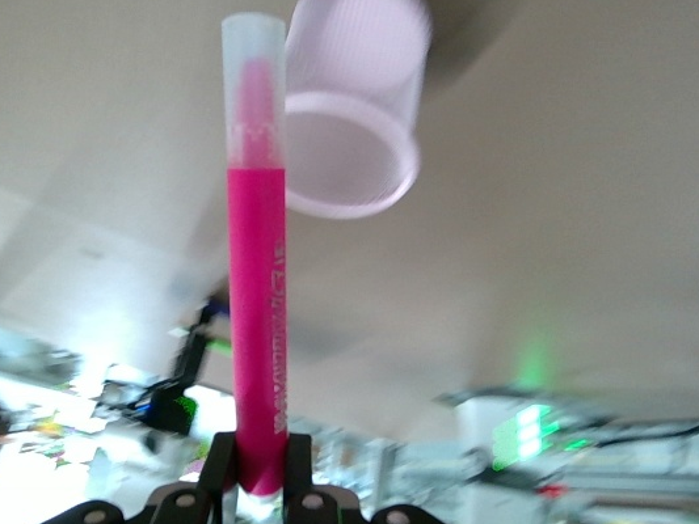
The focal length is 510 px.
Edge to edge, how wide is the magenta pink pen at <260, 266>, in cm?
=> 1.5 cm
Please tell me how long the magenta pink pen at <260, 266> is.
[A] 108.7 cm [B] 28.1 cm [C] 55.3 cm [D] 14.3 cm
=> D
